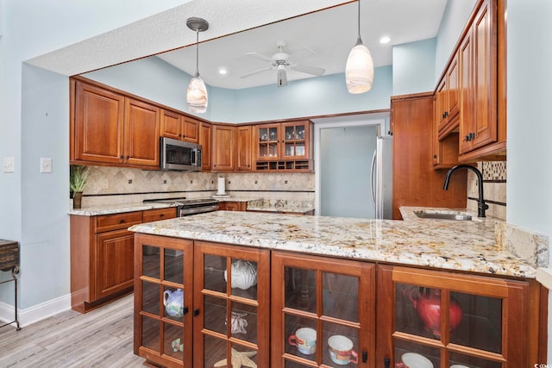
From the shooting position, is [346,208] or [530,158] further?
[346,208]

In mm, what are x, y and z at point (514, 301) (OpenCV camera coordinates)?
(744, 366, 829)

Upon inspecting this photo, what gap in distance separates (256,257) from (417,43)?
308 centimetres

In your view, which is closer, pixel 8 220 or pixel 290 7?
pixel 290 7

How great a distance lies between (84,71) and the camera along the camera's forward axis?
2.41m

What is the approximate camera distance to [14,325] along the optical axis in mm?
2156

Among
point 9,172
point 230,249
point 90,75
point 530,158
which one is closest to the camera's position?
point 530,158

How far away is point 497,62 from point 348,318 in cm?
131

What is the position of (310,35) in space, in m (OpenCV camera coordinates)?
(0.38, -1.63, 2.92)

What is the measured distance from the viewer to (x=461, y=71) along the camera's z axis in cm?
173

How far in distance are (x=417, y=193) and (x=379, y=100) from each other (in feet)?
5.15

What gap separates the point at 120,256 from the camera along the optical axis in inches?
103

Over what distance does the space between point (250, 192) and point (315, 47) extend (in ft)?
8.61

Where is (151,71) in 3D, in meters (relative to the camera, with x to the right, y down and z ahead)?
(-1.60, -1.44, 3.41)

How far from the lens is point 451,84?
6.57 feet

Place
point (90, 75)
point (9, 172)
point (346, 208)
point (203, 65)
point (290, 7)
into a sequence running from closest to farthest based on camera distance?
point (290, 7)
point (9, 172)
point (90, 75)
point (203, 65)
point (346, 208)

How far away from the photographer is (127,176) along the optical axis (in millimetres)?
3400

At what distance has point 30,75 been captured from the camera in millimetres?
2236

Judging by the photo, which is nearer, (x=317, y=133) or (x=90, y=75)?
(x=90, y=75)

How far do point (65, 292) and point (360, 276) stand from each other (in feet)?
9.15

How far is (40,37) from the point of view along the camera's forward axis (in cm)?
210

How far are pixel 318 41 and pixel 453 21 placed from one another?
1362mm

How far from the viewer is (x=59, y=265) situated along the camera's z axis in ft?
8.00
